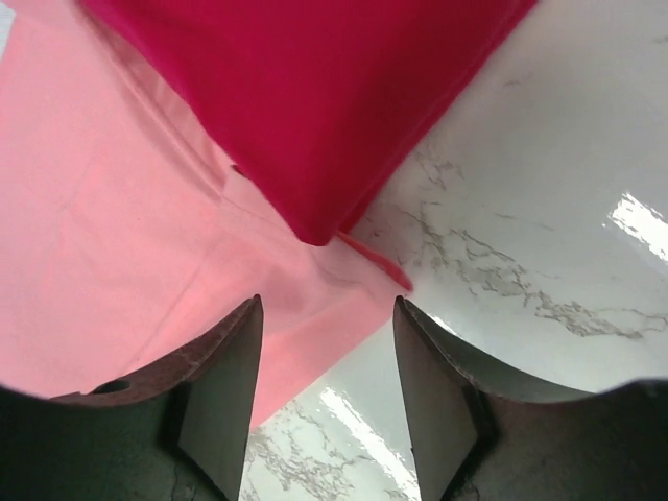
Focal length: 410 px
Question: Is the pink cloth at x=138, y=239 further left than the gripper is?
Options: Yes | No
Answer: Yes

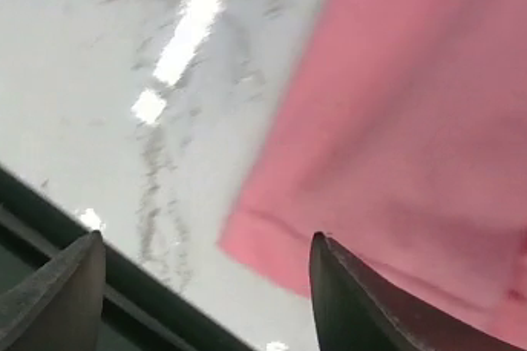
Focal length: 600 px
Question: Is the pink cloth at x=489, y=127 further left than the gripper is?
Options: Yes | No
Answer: No

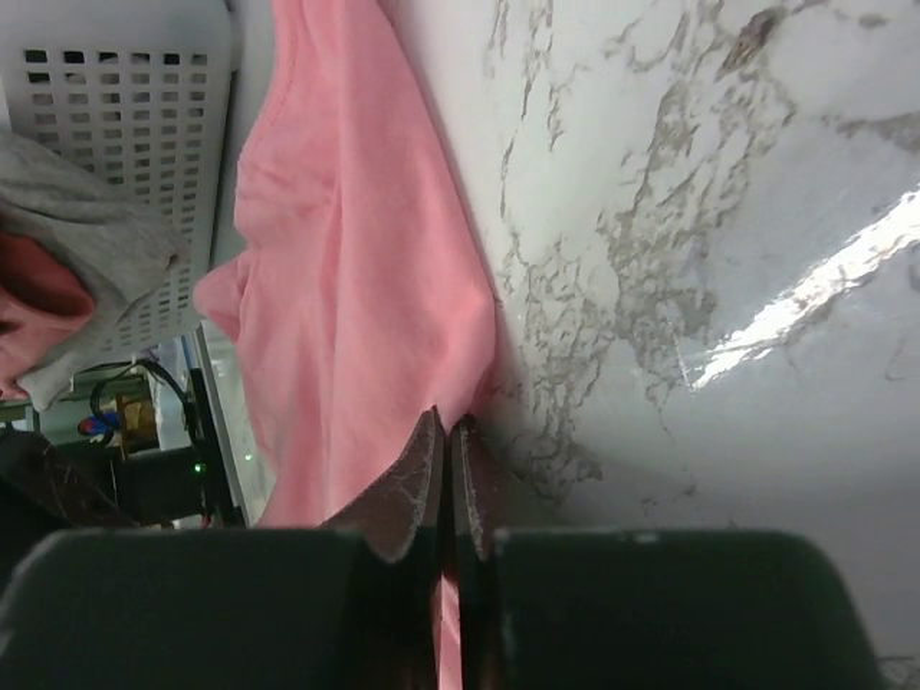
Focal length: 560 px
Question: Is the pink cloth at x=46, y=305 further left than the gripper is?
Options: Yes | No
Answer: Yes

